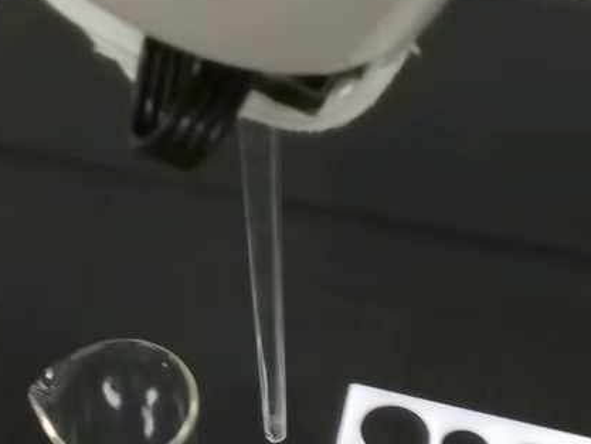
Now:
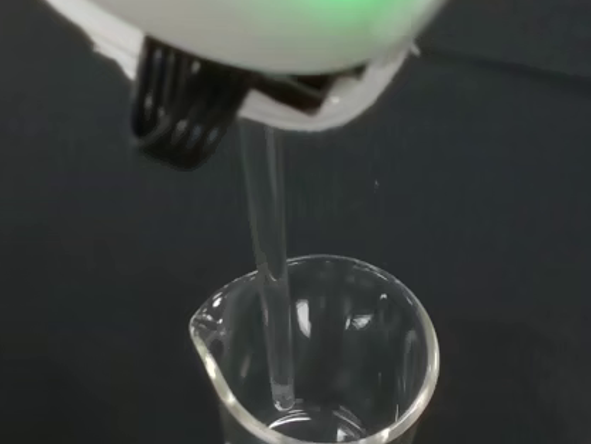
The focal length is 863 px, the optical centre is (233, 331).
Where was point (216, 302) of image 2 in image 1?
[48, 374]
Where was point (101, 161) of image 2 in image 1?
out of view
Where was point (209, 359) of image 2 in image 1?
[42, 413]
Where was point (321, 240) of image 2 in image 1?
[144, 333]
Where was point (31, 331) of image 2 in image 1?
out of view
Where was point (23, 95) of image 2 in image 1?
out of view
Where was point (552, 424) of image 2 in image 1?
out of view
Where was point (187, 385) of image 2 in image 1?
out of view
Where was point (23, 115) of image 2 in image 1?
out of view
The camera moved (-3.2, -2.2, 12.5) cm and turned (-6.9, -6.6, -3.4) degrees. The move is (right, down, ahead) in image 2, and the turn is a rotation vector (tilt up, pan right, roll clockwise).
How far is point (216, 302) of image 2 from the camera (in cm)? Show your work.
In image 1: (48, 374)
Lens distortion: small
Without the rotation = (48, 374) rotated by (6.9, 6.6, 3.4) degrees = (151, 262)
Shift in x = 151 - 216 = -65 px
Pixels from centre = 151 - 233 = -82 px
Depth = (focal length * move right - pixels from centre * move ahead) / shift = (863 * (-3.2) - (-82) * 12.5) / (-65) = (-2761.6 - (-1025)) / (-65) = -1736.6 / (-65) = 26.7 cm
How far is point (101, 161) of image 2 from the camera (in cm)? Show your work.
In image 1: out of view, so can't triangulate
Depth by eye ~ 43.0 cm
